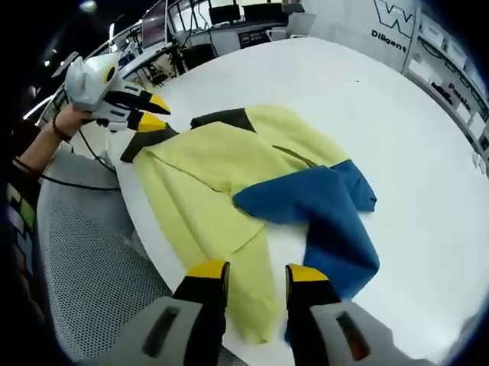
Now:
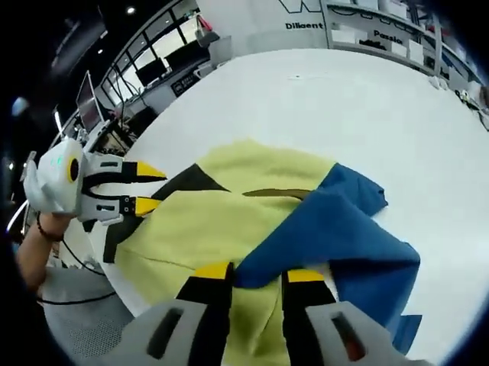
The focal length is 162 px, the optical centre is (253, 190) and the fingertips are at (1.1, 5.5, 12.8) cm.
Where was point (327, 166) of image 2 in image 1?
[341, 157]
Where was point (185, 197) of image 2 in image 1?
[223, 128]
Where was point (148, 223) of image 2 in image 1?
[182, 137]
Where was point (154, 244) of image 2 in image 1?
[176, 154]
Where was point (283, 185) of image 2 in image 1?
[303, 154]
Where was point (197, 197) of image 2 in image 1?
[233, 132]
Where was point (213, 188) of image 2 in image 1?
[250, 130]
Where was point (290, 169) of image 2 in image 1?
[313, 146]
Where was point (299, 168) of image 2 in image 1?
[321, 148]
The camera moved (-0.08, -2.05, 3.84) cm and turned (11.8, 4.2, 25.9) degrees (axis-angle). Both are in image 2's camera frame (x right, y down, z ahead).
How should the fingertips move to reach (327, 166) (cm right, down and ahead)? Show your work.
Match in image 1: (341, 157)
Lens distortion: too large to triangulate
Depth by eye ≈ 16.1 cm
Right of the camera ≈ 8.0 cm
Down from the camera ≈ -2.6 cm
From the fingertips = (right, down, depth) - fingertips = (8.0, -2.6, 16.1) - (1.1, 5.5, 12.8) = (6.9, -8.1, 3.3) cm
If I closed now, would that point be between the fingertips? no
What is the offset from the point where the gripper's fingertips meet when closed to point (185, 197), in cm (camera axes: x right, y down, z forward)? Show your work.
Match in image 1: (223, 128)
Lens distortion: too large to triangulate
Depth by eye ≈ 16.0 cm
Right of the camera ≈ -7.3 cm
Down from the camera ≈ 0.7 cm
From the fingertips = (right, down, depth) - fingertips = (-7.3, 0.7, 16.0) - (1.1, 5.5, 12.8) = (-8.4, -4.8, 3.2) cm
If I closed now, would that point be between the fingertips? no
